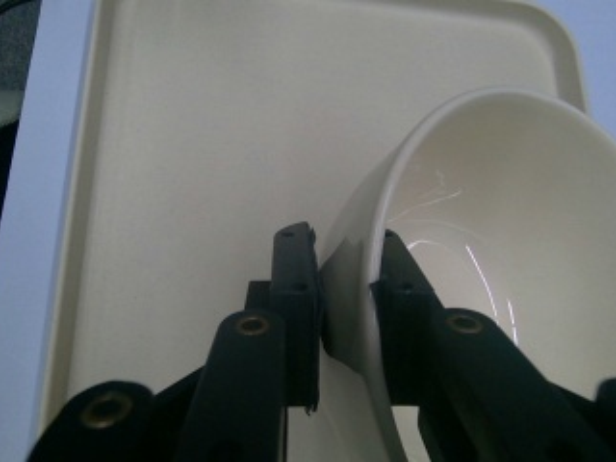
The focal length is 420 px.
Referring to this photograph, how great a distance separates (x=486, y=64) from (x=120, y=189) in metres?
0.218

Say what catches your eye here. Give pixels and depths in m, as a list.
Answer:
- tray (199, 145): 0.206 m
- bowl (543, 260): 0.163 m

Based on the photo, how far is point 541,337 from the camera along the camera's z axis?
0.174 m

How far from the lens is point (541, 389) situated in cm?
5.4

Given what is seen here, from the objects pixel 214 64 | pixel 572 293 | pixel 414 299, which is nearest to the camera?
pixel 414 299

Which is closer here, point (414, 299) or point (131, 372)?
point (414, 299)

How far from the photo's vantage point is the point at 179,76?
21.3 centimetres

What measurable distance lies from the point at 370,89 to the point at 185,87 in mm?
100

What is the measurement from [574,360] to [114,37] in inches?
10.02

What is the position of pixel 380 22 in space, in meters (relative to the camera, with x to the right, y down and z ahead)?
(0.042, -0.123, 0.245)

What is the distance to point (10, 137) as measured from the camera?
0.249 meters

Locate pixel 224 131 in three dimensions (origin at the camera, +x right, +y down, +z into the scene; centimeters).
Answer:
(-4.2, -5.0, 21.0)

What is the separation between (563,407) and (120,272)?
0.576 ft

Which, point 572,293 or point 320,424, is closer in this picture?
point 572,293

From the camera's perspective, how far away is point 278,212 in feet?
0.676

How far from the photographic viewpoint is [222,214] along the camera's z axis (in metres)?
0.200

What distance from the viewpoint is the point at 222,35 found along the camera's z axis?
0.732 ft

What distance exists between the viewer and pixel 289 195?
20.9 centimetres
